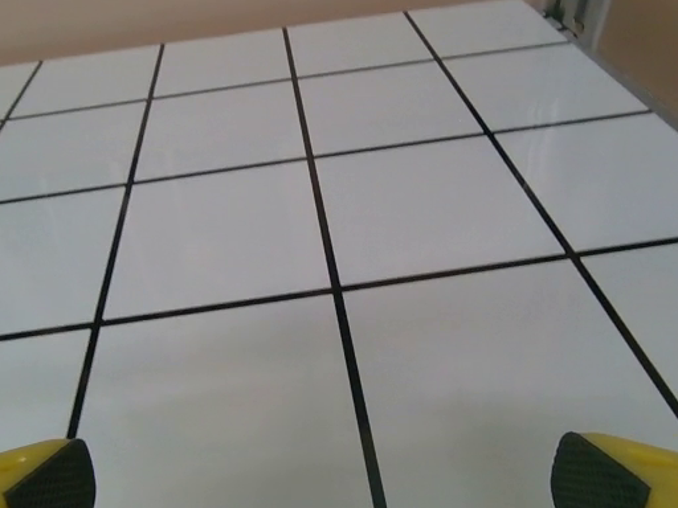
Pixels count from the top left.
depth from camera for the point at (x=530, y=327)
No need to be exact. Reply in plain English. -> Around 200 mm.
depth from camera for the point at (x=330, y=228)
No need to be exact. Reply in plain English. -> Around 248 mm.
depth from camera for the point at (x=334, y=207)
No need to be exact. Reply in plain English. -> Around 259 mm.
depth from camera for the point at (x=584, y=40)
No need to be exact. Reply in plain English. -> Around 446 mm.
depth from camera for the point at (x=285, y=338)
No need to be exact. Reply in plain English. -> Around 201 mm.
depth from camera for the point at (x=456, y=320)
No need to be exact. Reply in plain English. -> Around 203 mm.
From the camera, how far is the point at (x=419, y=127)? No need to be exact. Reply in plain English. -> I'd estimate 309 mm.
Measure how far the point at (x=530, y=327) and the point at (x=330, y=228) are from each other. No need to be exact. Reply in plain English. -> Roughly 99 mm.
